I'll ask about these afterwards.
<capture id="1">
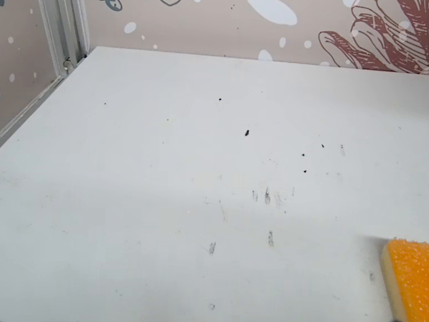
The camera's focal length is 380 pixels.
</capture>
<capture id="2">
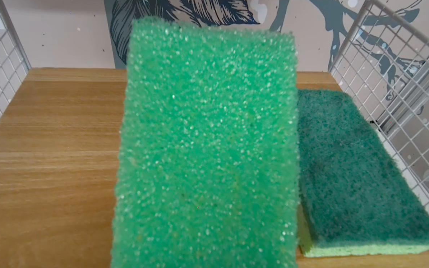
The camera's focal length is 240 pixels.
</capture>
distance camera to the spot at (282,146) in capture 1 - 0.33 m
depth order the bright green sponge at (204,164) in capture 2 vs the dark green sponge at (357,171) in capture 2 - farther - The dark green sponge
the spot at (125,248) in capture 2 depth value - 0.07 m
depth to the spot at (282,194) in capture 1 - 0.29 m
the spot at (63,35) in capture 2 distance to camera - 0.38 m
